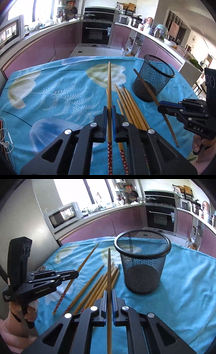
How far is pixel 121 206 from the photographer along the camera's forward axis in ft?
3.249

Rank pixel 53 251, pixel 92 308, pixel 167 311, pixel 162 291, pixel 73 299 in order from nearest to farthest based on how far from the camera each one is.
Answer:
pixel 92 308, pixel 167 311, pixel 162 291, pixel 73 299, pixel 53 251

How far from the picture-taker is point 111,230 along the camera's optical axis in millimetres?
1030

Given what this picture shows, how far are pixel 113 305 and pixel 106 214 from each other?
1090 millimetres

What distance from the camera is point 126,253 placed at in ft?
0.317

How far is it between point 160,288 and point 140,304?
0.057 meters

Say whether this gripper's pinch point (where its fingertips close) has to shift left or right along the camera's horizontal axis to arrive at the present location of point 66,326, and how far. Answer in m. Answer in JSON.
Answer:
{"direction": "left", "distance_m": 0.035}

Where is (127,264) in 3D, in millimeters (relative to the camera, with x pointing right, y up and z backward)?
(27, 12, -117)

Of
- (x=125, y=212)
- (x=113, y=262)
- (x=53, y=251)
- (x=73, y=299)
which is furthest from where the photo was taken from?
(x=125, y=212)

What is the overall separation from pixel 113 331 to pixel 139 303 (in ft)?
0.235

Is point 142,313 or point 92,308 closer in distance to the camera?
point 92,308

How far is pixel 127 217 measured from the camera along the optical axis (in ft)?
3.990

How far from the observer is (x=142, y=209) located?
60.98 inches

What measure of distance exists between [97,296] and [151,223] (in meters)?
2.380

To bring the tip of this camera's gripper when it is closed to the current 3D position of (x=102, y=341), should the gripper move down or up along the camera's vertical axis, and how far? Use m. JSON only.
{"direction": "down", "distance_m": 0.086}

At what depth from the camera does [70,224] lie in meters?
0.737

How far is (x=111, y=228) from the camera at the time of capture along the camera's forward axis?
1.019 m

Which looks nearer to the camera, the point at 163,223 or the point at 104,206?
the point at 104,206

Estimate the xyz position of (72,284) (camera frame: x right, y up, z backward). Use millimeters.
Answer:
(-106, -34, -225)

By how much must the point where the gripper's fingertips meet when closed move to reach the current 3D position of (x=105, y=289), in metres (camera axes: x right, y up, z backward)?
(-0.008, -0.002, -0.053)

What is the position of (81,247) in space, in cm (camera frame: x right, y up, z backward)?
(-12.8, 12.0, -36.9)

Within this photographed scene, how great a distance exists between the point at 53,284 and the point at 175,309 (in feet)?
0.731

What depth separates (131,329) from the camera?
5.1 cm

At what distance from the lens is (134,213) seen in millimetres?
1334

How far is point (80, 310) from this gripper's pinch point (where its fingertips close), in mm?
85

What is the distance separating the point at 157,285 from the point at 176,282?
55mm

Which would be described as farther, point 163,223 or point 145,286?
point 163,223
